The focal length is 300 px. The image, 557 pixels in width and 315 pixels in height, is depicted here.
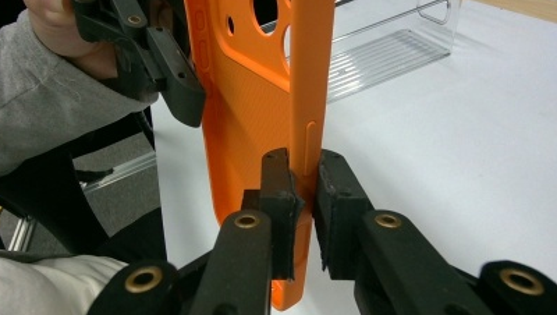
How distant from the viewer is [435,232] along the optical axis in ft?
0.719

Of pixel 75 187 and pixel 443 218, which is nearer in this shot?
pixel 443 218

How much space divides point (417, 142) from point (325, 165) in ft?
0.732

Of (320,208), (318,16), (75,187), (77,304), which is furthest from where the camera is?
(75,187)

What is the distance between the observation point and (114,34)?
4.99 inches

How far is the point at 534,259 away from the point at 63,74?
357 mm

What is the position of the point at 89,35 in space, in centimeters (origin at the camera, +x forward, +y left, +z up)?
(13.3, 8.4, 5.5)

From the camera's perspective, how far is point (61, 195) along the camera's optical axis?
16.42 inches

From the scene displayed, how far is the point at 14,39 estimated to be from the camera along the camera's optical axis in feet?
0.750

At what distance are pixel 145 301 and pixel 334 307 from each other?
17.7cm

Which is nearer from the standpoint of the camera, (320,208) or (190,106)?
(320,208)

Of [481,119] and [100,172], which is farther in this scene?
[100,172]

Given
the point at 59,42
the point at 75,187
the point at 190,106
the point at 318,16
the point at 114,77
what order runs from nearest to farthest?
1. the point at 318,16
2. the point at 190,106
3. the point at 59,42
4. the point at 114,77
5. the point at 75,187

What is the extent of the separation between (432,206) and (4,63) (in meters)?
0.358

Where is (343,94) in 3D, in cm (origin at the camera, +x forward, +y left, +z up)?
(35.5, -7.6, 7.4)

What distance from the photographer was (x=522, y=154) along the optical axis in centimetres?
24.7

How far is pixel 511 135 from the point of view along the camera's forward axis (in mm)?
262

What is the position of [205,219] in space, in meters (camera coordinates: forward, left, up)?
(0.275, 0.066, -0.056)

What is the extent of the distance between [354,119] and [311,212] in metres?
0.244

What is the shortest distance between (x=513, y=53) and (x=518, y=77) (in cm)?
4.6

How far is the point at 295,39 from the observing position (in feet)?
0.212

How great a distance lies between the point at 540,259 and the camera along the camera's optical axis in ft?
0.628

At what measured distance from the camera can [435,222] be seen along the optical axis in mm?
224
